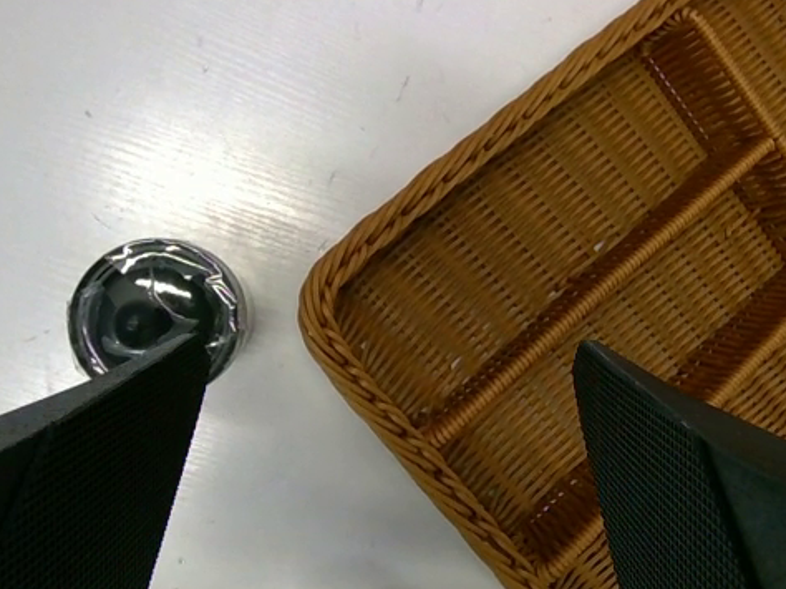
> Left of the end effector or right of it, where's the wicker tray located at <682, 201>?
right
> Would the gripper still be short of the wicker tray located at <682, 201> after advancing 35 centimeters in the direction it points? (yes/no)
no
